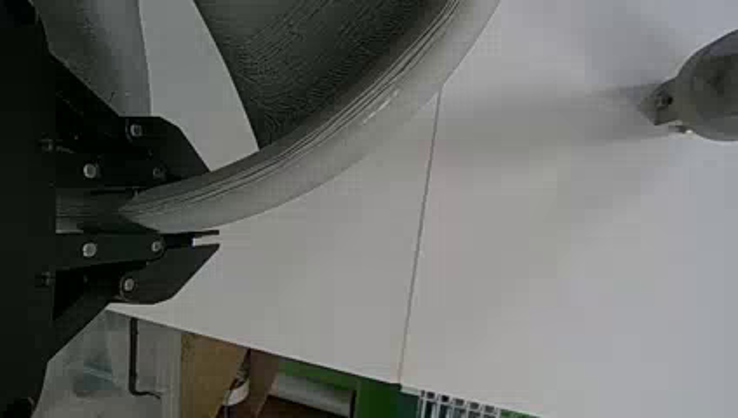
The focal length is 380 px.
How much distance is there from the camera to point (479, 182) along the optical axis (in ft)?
1.13

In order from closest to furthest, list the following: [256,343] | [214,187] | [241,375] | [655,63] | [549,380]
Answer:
[214,187]
[655,63]
[549,380]
[256,343]
[241,375]

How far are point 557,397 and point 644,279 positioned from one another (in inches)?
5.18

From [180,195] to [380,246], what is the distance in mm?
278

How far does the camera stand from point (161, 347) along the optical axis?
0.76 metres

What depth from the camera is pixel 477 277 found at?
35.1 centimetres

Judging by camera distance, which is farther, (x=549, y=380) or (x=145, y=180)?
(x=549, y=380)

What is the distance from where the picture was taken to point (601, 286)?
327mm

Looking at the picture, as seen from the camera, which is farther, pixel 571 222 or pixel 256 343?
pixel 256 343

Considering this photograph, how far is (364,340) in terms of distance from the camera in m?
0.38

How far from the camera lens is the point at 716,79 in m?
0.23

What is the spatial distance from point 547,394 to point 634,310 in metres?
0.11

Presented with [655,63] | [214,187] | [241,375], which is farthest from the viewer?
[241,375]

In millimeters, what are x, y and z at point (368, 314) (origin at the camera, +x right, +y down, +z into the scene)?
(-3, 103, 379)

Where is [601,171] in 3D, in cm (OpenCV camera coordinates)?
(19.8, -3.5, 32.0)

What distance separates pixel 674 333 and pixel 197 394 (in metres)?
0.86

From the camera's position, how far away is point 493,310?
1.150 ft

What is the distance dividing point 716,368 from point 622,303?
0.287 ft

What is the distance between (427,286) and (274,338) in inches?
6.97

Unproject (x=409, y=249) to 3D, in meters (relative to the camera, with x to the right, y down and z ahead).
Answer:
(0.038, 0.036, 0.364)

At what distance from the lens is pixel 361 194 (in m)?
0.37

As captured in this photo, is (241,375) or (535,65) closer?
(535,65)

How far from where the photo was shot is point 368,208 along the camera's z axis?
0.37 metres
